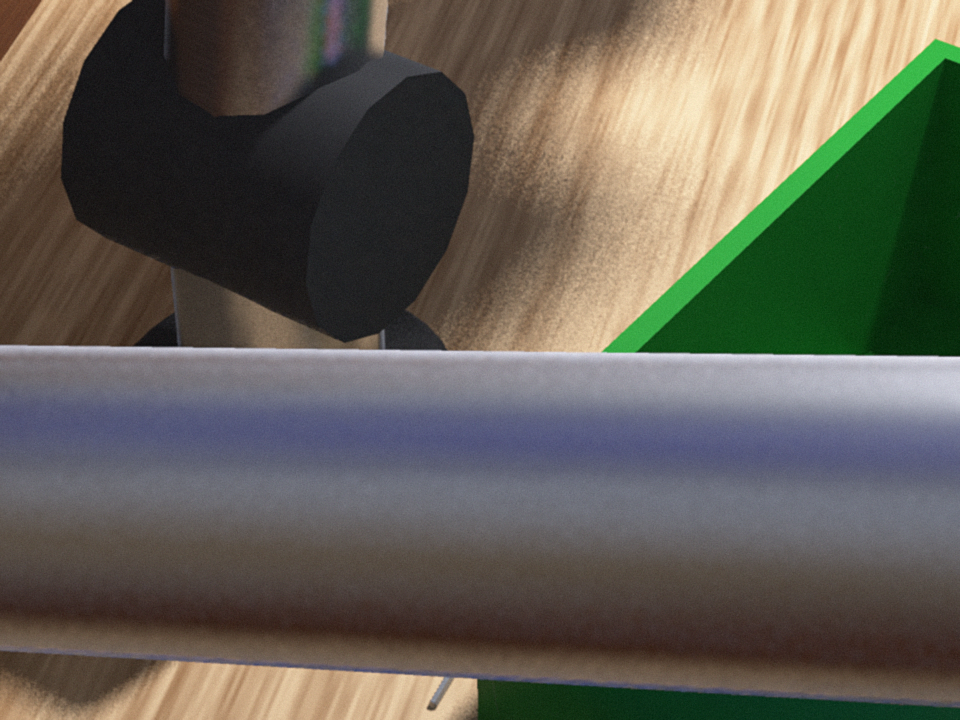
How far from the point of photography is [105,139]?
1001 millimetres

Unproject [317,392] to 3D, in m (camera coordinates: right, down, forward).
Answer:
(-0.028, 0.006, 0.508)

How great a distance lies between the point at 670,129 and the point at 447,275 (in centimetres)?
14.0

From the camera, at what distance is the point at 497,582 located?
1.592 ft

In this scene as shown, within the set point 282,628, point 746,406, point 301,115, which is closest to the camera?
point 746,406

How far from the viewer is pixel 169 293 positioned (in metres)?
1.191

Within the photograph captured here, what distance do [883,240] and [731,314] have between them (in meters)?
0.120

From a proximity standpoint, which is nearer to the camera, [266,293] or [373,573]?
[373,573]

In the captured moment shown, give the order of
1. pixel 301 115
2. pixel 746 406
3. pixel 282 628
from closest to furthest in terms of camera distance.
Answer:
pixel 746 406
pixel 282 628
pixel 301 115

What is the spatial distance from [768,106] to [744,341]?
26.6cm

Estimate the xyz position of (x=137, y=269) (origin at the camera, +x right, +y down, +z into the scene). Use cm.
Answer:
(-14.1, -3.7, 120.4)

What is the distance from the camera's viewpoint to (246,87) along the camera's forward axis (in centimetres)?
97.3

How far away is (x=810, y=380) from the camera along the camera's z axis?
477 millimetres

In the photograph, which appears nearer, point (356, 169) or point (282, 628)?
point (282, 628)

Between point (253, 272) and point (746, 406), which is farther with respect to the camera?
point (253, 272)

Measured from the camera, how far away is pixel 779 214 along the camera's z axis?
1030 mm

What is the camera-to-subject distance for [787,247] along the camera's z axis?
3.433 ft

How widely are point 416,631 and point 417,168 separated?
525 mm

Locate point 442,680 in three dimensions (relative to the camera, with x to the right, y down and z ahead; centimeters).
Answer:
(-1.3, 11.2, 102.0)

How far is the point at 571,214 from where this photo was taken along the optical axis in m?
1.229

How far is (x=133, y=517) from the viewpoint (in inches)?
20.10

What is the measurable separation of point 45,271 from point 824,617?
2.552 ft

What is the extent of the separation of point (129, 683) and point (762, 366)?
57.5cm
